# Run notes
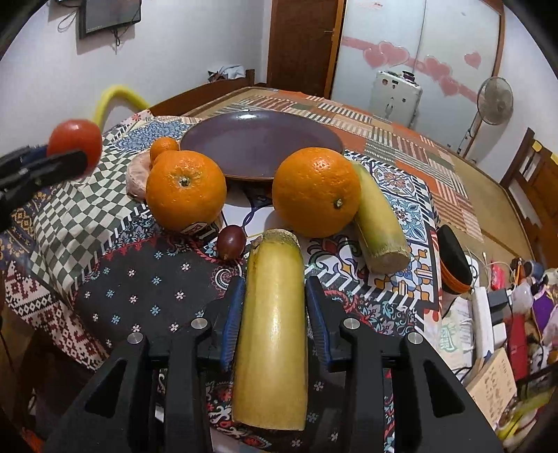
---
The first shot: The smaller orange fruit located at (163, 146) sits 18.3cm from the camera.
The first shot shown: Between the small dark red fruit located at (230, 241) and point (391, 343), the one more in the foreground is point (391, 343).
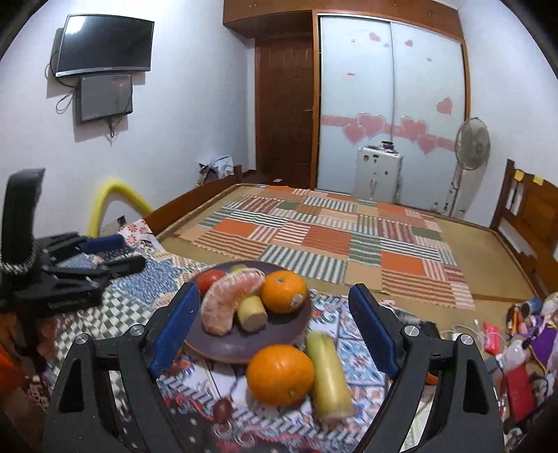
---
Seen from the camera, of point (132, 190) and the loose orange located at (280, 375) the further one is point (132, 190).
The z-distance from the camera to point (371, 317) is 8.8cm.
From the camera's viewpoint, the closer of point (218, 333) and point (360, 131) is point (218, 333).
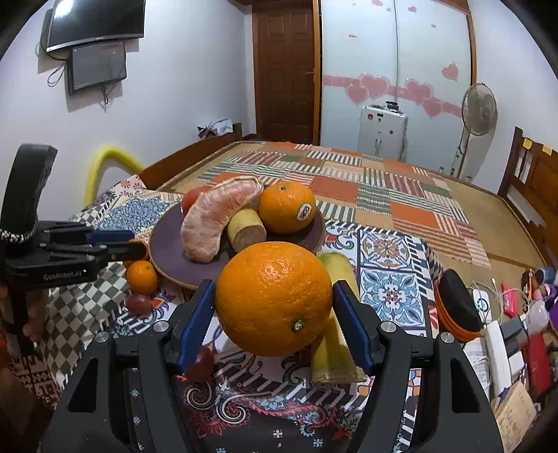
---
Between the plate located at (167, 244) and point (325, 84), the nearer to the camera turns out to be the plate located at (167, 244).
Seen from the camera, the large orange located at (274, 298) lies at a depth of 9.1cm.
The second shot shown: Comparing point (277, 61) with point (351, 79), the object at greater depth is point (277, 61).
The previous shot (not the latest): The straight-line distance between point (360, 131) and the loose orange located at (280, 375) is 205.0cm.
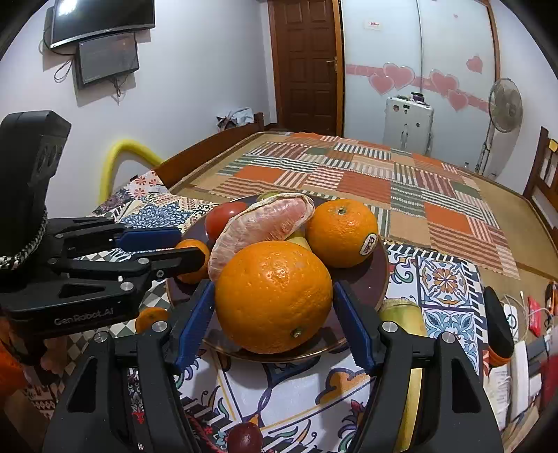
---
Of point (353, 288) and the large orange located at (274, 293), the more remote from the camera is point (353, 288).
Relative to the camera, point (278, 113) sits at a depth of 250.1cm.
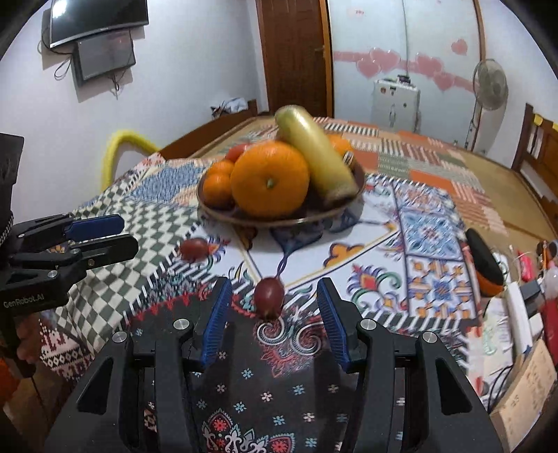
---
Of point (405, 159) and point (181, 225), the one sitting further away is point (405, 159).
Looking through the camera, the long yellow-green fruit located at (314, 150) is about 17.8cm away.
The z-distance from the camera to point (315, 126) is 18.9cm.
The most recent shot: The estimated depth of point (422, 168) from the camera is 64.9cm.
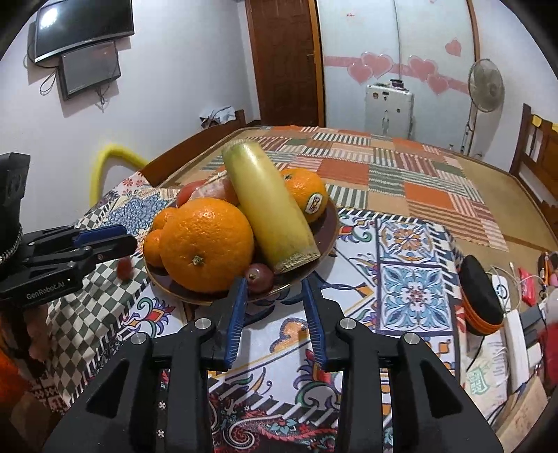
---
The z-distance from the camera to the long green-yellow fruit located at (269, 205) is 14.2cm.
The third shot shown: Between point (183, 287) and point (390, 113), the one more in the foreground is point (183, 287).
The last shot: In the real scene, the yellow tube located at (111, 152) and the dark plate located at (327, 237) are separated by 139.6cm, point to point.
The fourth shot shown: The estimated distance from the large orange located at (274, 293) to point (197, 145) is 89.9cm.
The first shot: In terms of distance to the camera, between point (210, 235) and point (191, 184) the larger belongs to point (210, 235).
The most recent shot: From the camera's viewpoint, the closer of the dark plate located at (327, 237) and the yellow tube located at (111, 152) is the dark plate.
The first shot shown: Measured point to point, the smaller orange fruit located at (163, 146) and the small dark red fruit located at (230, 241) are 12.9cm apart.
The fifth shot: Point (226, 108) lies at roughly 167.0cm from the camera.
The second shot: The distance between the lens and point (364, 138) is 173.9cm.
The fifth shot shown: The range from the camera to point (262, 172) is 15.7cm.
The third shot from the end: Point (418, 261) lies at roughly 18.8cm from the camera.
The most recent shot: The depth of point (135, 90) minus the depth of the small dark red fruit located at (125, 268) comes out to 81.0cm.
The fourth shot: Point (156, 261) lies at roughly 11.7cm from the camera.
